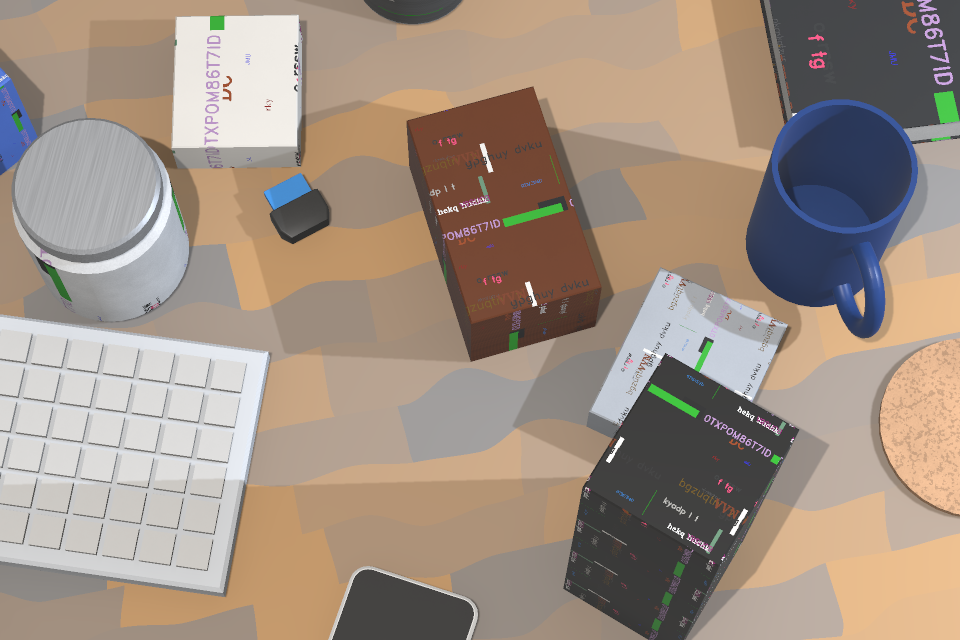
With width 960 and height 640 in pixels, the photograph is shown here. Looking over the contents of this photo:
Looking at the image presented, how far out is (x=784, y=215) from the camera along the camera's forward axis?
41.88 inches

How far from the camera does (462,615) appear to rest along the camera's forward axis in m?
1.082

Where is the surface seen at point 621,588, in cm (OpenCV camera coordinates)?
(6.8, 12.8, 102.3)

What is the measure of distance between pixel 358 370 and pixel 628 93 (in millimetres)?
218

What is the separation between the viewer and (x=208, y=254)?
115.5cm

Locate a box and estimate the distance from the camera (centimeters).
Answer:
(503, 223), 109.5 centimeters

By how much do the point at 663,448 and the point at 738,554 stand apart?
20.8cm

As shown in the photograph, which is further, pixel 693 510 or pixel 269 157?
pixel 269 157

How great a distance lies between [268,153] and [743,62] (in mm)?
269

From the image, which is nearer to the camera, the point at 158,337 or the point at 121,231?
the point at 121,231

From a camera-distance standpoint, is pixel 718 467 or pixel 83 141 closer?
pixel 718 467

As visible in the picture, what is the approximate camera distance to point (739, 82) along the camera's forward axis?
3.907 ft

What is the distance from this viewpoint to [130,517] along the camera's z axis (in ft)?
3.572

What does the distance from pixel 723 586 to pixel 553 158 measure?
236 mm

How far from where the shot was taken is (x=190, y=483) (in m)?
1.098

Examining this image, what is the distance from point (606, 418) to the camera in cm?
109.6

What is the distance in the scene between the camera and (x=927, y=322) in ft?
3.753

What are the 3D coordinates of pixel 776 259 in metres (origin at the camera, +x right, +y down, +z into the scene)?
(0.154, -0.031, 1.111)
